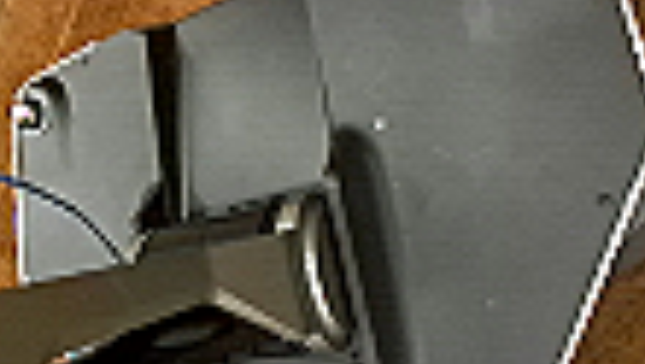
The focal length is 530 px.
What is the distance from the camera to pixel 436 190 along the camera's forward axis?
1.391ft

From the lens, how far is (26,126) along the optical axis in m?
0.620

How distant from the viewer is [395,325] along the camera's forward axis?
1.362ft

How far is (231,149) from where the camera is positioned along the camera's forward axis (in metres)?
0.546

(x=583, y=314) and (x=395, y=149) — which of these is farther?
(x=395, y=149)

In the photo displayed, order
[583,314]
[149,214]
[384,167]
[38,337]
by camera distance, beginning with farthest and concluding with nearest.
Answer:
[149,214]
[384,167]
[583,314]
[38,337]

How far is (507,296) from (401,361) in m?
0.092

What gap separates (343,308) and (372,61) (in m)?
0.212

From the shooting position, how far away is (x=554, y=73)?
0.412 m

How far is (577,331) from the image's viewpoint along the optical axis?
0.377 metres

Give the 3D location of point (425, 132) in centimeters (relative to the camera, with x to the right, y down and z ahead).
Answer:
(8.1, -4.0, 43.6)

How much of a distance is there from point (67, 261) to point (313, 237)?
1.202 feet

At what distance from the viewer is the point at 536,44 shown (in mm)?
419

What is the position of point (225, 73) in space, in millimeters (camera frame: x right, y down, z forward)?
(-106, -118, 571)

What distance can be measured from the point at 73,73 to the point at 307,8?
0.310 metres

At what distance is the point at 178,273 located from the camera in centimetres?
29.1

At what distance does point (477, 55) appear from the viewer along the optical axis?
433 millimetres

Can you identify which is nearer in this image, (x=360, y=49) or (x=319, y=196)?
(x=319, y=196)

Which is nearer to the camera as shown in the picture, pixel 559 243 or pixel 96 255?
pixel 559 243

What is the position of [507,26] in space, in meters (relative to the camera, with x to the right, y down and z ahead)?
(0.141, -0.120, 0.427)

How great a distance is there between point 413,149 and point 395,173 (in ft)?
0.077

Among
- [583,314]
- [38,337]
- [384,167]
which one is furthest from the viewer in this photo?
[384,167]

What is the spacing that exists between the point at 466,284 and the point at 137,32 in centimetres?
42.9
